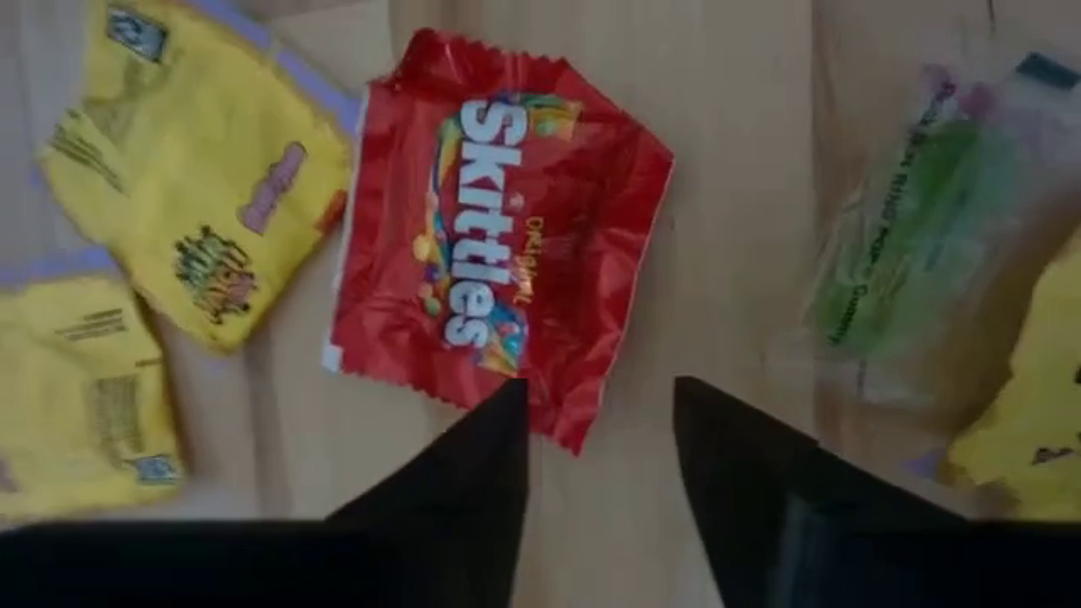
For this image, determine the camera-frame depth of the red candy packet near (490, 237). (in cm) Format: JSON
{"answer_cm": 11.8}
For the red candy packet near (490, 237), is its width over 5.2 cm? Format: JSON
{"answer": true}
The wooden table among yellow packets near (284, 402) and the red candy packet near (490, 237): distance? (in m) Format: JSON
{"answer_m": 0.079}
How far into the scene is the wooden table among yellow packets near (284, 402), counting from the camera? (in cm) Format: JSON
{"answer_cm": 14.9}
